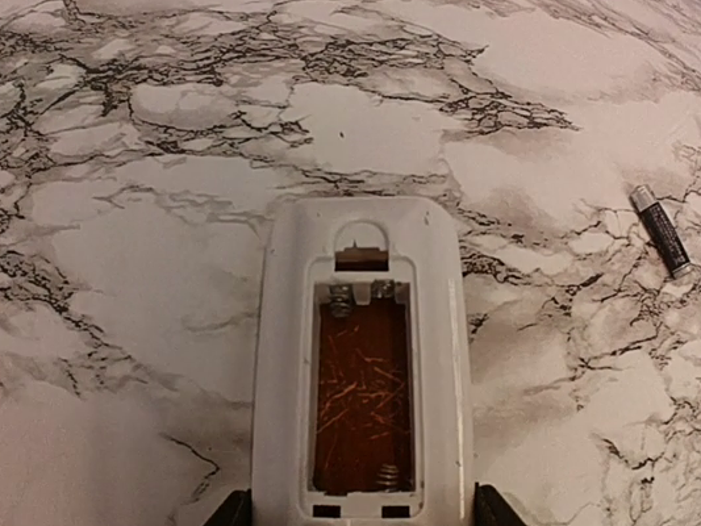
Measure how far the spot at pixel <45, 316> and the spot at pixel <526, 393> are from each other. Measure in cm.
14.1 cm.
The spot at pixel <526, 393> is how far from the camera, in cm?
12.1 cm.
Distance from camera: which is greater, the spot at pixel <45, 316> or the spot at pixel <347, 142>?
The spot at pixel <347, 142>.
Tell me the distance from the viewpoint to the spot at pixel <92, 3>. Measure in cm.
16.0 cm.
